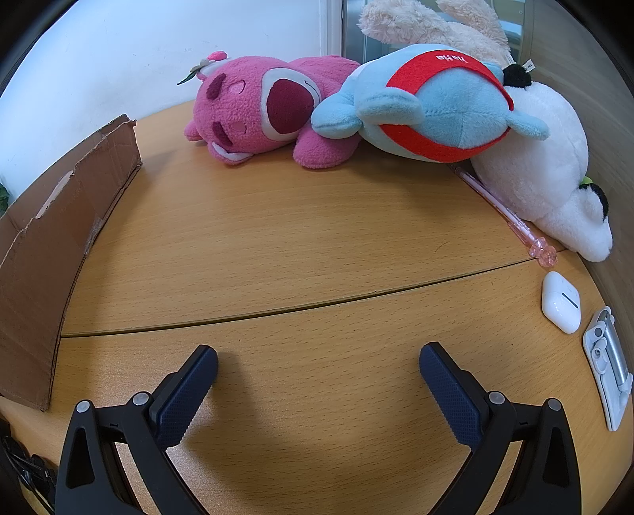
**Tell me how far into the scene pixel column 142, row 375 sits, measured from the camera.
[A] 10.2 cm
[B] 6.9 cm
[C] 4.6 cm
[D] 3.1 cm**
A

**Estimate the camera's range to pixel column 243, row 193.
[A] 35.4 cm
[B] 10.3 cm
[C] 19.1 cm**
C

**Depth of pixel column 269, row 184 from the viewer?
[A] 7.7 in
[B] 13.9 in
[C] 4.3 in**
A

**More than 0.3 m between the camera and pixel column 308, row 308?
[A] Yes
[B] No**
B

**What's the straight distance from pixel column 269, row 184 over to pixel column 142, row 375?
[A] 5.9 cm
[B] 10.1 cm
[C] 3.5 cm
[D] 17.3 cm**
D

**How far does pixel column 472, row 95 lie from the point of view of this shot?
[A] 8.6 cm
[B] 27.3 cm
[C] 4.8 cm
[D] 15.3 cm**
A

